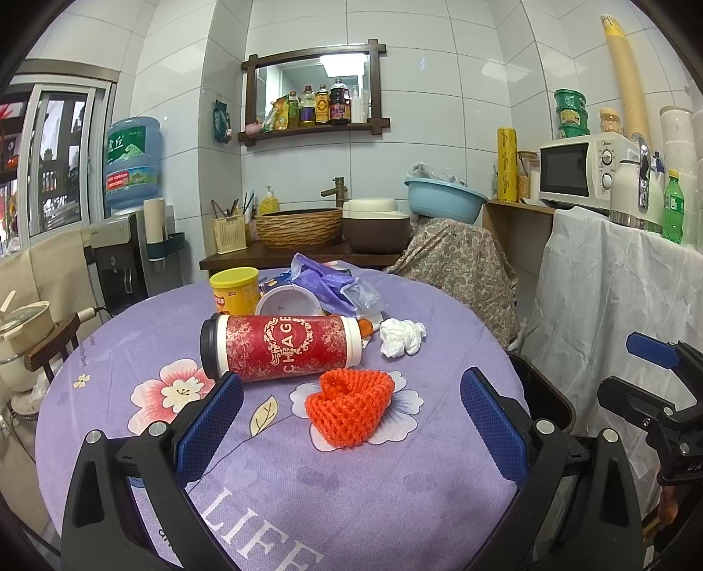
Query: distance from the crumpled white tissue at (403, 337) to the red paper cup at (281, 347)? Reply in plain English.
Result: Straight line: 15.7 cm.
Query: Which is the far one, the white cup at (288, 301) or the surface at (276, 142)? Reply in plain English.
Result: The surface at (276, 142) is the farther one.
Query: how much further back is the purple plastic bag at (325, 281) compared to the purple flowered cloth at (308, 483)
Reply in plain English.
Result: It's 22.1 cm deeper.
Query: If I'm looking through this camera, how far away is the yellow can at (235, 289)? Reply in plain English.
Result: The yellow can at (235, 289) sits about 31.8 cm away.
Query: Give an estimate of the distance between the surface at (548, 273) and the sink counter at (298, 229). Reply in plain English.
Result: Roughly 85.5 cm.
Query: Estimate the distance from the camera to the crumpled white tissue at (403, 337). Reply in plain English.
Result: About 34.5 cm.
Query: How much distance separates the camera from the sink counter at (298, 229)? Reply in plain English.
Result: Depth: 93.5 cm.
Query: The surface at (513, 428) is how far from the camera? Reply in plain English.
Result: Its depth is about 6.5 cm.
